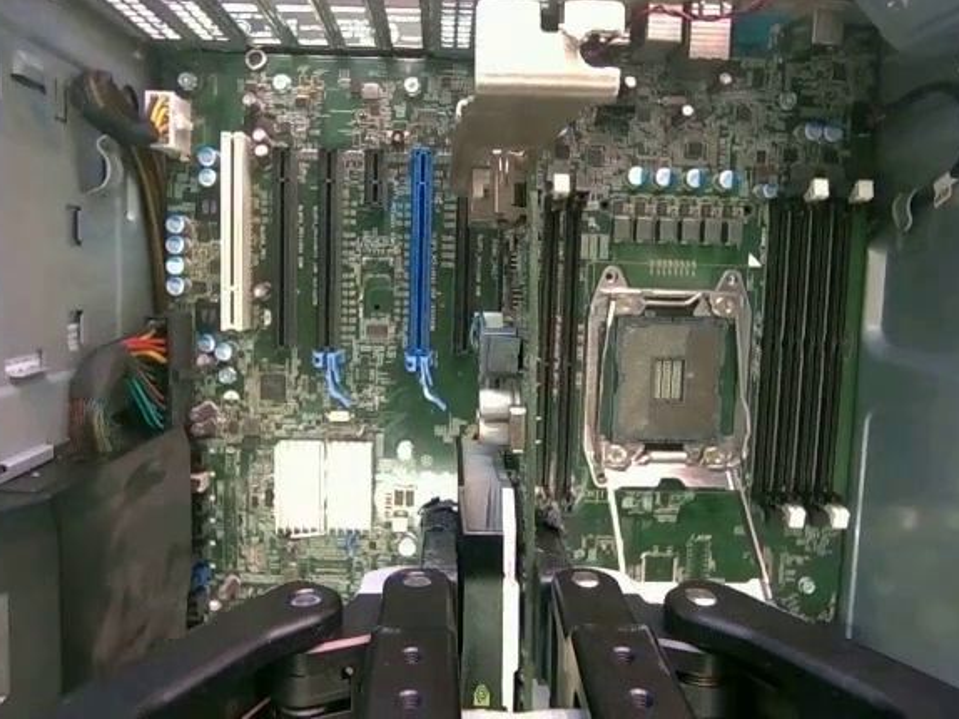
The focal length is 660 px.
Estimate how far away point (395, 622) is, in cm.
9.2
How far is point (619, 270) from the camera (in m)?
0.30
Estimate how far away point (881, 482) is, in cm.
29.3
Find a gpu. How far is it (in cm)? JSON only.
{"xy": [490, 520], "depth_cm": 13.3}
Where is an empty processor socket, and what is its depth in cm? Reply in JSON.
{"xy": [667, 370], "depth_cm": 30.5}
